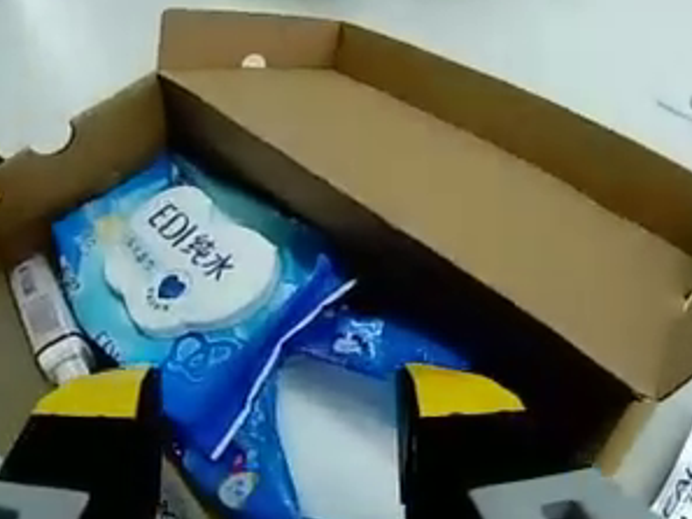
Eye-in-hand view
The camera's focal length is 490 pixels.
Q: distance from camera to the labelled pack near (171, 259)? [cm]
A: 23.3 centimetres.
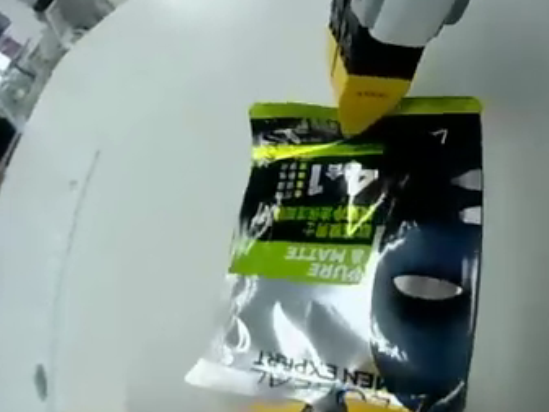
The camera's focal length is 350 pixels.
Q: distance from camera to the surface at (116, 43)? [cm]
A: 47.5 centimetres.
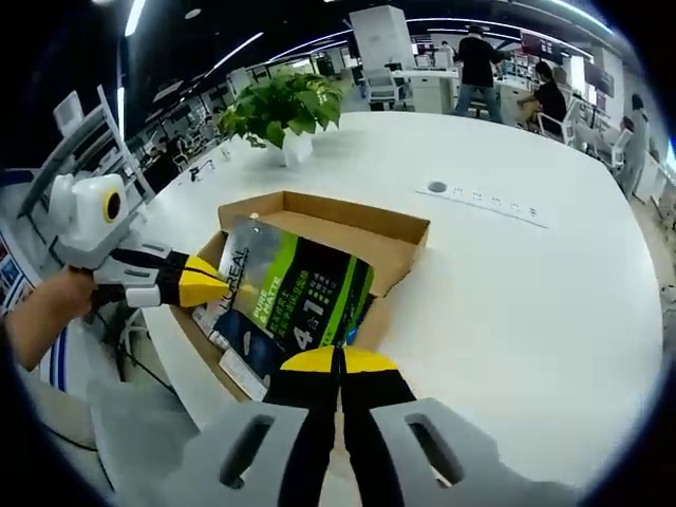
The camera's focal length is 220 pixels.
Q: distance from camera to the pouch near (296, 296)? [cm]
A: 14.8 centimetres.
